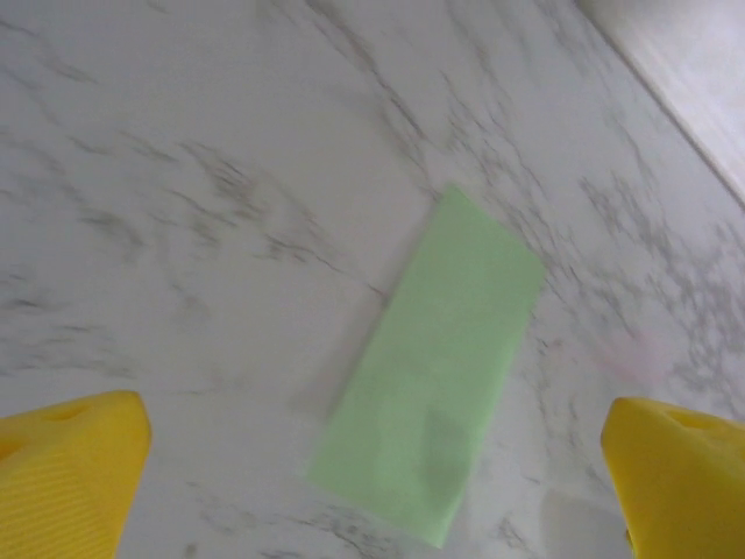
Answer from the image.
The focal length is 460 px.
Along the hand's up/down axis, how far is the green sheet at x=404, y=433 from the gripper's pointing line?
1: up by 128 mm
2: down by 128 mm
2
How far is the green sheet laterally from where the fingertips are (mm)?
right by 16 mm
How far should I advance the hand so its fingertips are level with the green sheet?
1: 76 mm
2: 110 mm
2
